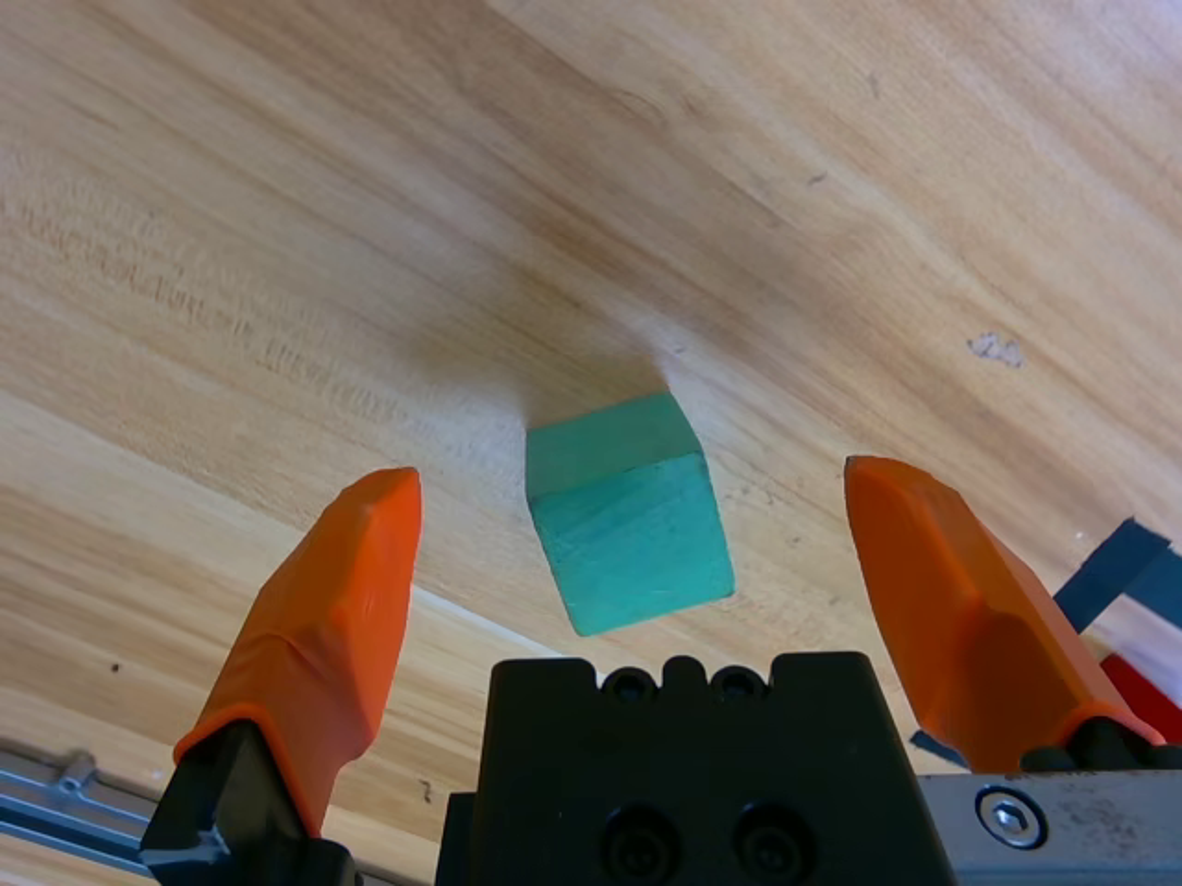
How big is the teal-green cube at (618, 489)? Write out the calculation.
True size: about 5.4 cm
Endpoints: (596, 412), (655, 616)
Size in pixels = sqrt((655 - 596)^2 + (616 - 412)^2) = 212 px
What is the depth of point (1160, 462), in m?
0.217
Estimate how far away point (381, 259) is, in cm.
17.7
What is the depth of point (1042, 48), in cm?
17.0
